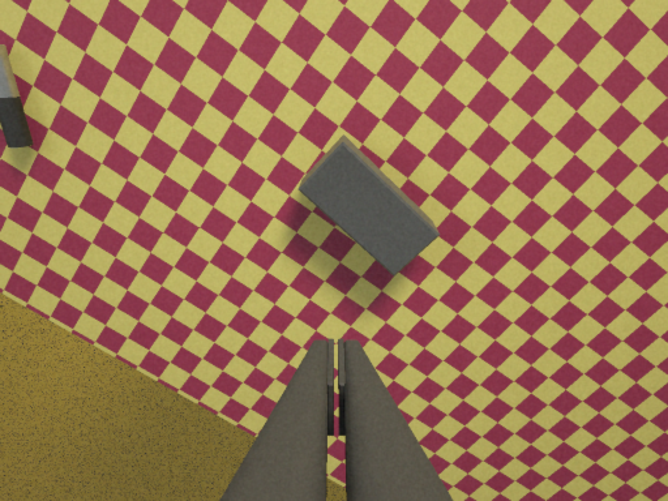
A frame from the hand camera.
Left/right offset of the battery near (x=12, y=106) with respect to the end effector? Reply in plain English.

Around 146 millimeters to the left.

how far from the block near (x=368, y=206) are the gripper tips right now
Reply in plain English.

approx 107 millimeters

Question for the scene: gripper goes 300 millimeters ahead in its facing direction — is the battery near (x=12, y=106) still beyond it?

no

Relative to the gripper's current aim, how far over and up or down is the point at (x=504, y=184)? Reply in plain English.

Slide 82 millimeters to the right and 7 millimeters up.

Is the point at (x=371, y=298) to the gripper's left or to its right? Reply in plain English.

I'm going with right.

Would moving the gripper 90 millimeters in its pointing direction leave it still before the point at (x=371, y=298)?

yes

Is the gap between the fingertips and the point at (x=505, y=309) smaller than 100 millimeters?

no

